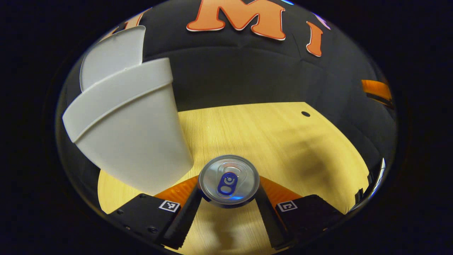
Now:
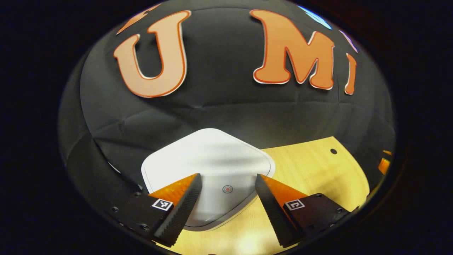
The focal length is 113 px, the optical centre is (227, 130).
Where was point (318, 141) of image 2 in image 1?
[286, 104]
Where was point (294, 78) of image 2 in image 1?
[230, 25]
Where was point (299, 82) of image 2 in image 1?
[237, 29]
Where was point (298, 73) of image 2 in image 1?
[234, 21]
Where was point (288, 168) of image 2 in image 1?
[244, 125]
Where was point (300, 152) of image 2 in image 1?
[262, 111]
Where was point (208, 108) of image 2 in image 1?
[149, 60]
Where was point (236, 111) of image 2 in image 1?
[174, 59]
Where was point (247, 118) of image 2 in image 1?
[185, 66]
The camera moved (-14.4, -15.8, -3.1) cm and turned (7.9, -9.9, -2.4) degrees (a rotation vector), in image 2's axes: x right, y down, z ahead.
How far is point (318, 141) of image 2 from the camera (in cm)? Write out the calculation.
Match in image 1: (286, 104)
Lens distortion: too large to triangulate
Depth by eye ≈ 53.9 cm
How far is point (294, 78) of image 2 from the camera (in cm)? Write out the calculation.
Match in image 1: (230, 25)
Lens distortion: too large to triangulate
Depth by eye ≈ 27.6 cm
